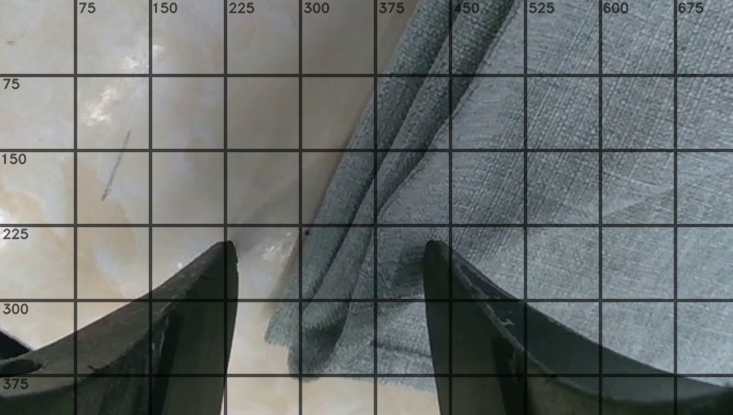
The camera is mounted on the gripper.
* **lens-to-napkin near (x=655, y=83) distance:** 13.9 cm
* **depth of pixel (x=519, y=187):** 14.7 cm
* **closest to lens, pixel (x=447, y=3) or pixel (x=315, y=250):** pixel (x=447, y=3)
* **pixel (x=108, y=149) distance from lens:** 13.5 cm
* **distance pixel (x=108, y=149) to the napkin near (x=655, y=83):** 12.9 cm
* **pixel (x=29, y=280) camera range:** 14.9 cm
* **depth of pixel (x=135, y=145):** 13.6 cm
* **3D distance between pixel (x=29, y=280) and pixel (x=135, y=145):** 4.8 cm
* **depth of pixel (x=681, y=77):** 13.9 cm
